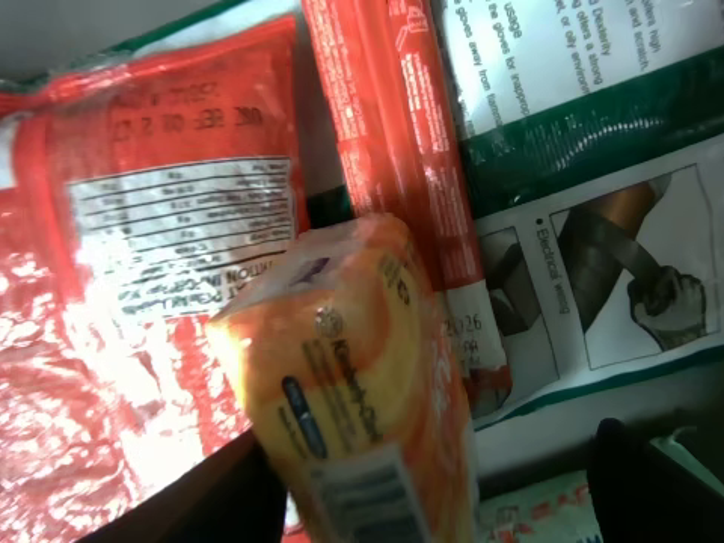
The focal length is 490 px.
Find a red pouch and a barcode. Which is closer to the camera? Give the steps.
Red pouch: pixel (138, 210), depth ~ 9.7 cm
Barcode: pixel (365, 490), depth ~ 7.4 cm
Comparison: 7.4 < 9.7
Closer: barcode
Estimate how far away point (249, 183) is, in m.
0.102
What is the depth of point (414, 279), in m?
0.097
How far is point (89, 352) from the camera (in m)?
0.102
